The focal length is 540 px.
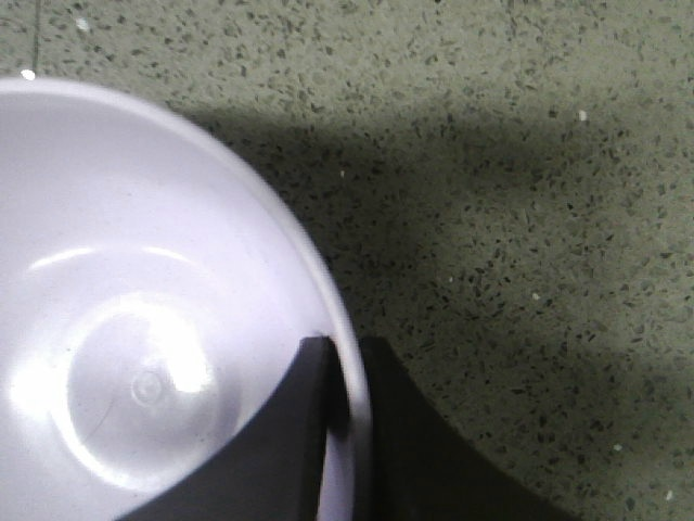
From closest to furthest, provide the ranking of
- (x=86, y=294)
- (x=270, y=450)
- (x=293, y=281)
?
1. (x=270, y=450)
2. (x=293, y=281)
3. (x=86, y=294)

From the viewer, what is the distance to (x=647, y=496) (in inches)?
6.14

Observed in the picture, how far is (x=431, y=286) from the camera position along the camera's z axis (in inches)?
6.31

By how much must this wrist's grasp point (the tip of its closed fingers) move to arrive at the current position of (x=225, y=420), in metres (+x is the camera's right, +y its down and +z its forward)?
(-0.033, 0.018, 0.027)

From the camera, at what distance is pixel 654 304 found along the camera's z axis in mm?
160

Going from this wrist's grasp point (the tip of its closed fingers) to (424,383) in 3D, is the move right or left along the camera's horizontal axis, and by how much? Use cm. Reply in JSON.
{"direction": "right", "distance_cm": 2.3}

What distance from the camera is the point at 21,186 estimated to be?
0.130m

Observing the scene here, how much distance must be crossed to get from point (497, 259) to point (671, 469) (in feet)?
0.256

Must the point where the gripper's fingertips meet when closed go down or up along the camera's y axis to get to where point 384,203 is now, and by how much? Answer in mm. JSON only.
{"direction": "up", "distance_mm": 42}

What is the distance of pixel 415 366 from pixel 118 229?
0.091 m

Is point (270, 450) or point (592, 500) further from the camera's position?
point (592, 500)

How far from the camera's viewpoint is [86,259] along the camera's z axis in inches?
5.80

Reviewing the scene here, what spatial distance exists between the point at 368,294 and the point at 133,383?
71mm

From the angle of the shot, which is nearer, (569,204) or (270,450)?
(270,450)

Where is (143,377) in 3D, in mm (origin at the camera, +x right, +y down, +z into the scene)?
(-56, 37, 151)

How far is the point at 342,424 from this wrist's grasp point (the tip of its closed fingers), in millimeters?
24

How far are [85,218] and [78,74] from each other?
0.051m

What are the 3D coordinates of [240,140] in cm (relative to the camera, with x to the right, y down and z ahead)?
(-3.2, -3.1, 16.2)

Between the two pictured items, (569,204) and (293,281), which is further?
(569,204)

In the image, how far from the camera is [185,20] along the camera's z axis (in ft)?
0.538

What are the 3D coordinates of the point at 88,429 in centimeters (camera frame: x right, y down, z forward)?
(-7.2, 5.2, 15.1)

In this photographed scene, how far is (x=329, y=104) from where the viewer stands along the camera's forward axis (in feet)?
0.536

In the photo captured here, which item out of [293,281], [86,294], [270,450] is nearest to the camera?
[270,450]

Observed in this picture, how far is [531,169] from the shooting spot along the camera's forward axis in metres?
0.163

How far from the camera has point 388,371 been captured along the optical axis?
0.326 ft

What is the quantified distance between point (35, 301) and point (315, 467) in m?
0.112

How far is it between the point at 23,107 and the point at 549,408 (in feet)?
0.503
